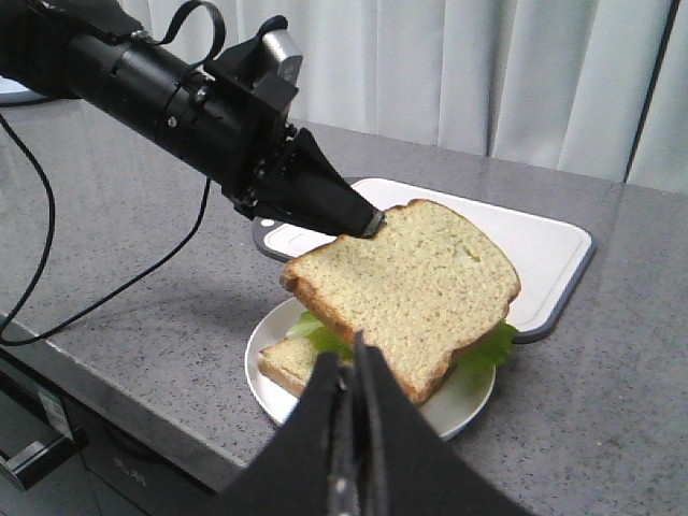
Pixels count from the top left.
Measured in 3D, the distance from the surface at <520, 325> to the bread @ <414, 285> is 0.157 meters.
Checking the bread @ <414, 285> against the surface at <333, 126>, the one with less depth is the bread @ <414, 285>.
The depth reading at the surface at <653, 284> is 0.510 meters.
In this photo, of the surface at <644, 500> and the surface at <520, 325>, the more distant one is the surface at <520, 325>.
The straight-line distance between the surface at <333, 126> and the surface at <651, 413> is 0.725 meters.
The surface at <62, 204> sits 0.670 meters from the camera.
